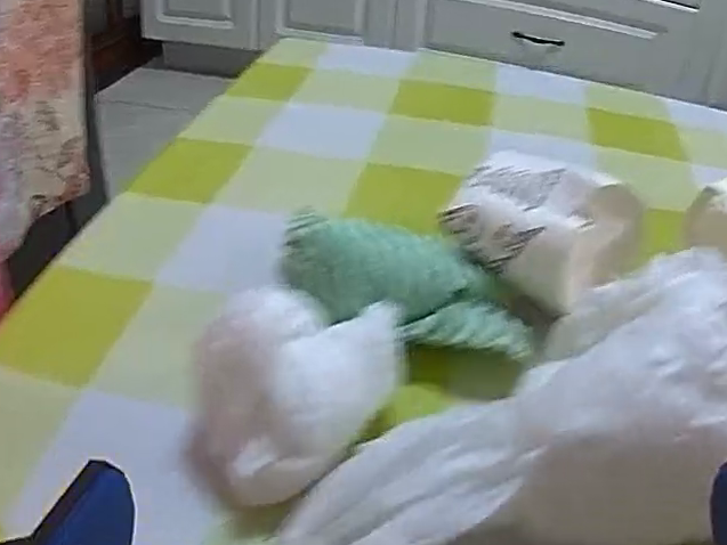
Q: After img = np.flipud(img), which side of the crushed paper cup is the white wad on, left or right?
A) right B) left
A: B) left
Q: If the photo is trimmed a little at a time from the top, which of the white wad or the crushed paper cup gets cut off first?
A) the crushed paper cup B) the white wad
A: A) the crushed paper cup
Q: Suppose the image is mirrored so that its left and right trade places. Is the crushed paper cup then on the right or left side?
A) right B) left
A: B) left
